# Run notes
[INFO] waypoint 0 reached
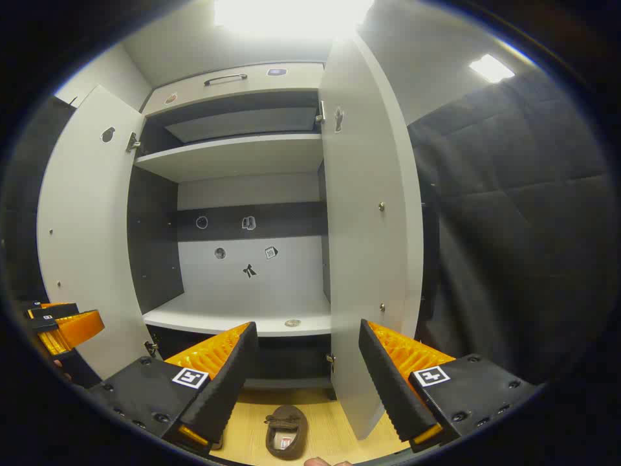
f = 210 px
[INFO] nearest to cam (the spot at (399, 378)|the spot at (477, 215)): The spot at (399, 378).
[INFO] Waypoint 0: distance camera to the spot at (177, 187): 24.0 inches.
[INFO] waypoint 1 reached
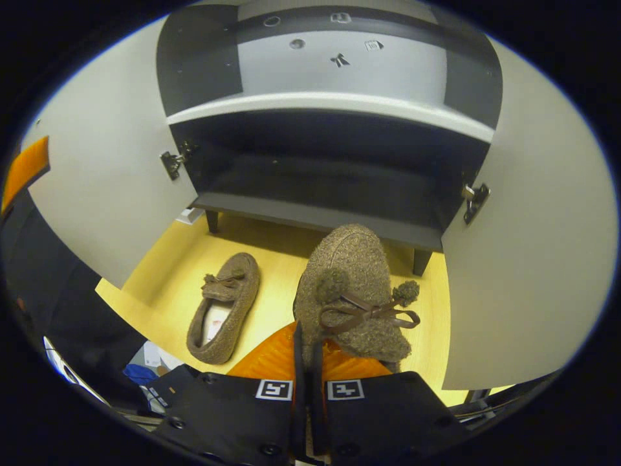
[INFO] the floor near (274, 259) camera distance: 16.1 inches.
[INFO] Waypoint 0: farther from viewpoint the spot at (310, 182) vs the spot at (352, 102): The spot at (310, 182).
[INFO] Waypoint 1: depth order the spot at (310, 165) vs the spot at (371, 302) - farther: The spot at (310, 165).
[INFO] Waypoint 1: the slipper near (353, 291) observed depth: 5.0 inches.
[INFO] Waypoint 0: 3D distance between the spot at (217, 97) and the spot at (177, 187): 15.7 inches.
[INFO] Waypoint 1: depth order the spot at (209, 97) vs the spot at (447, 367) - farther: The spot at (209, 97).
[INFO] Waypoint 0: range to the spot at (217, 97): 14.3 inches.
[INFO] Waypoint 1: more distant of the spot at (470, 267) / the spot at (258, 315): The spot at (258, 315).
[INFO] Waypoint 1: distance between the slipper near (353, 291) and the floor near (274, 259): 11.8 inches.
